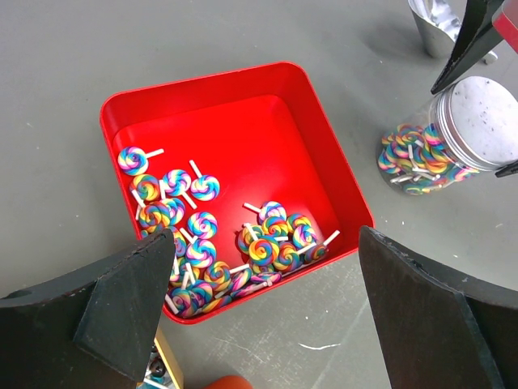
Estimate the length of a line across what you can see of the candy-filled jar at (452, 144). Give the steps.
Physical size ≈ 7.9 cm
Edges: (431, 100), (468, 178)
Size in the image = sqrt((468 - 431)^2 + (178 - 100)^2) = 86 px
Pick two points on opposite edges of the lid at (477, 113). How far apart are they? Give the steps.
Physical size ≈ 8.3 cm
Edges: (477, 76), (477, 168)
Size in the image = 168 - 76 = 92 px
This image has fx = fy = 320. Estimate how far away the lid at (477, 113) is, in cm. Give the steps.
Distance = focal length * physical size / size in the image = 320 * 8.3 / 92 = 28.9 cm
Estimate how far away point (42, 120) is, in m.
0.28
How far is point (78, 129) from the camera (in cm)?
29.0
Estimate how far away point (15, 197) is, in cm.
26.4
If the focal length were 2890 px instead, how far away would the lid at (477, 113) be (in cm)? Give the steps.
Distance = focal length * physical size / size in the image = 2890 * 8.3 / 92 = 260.7 cm
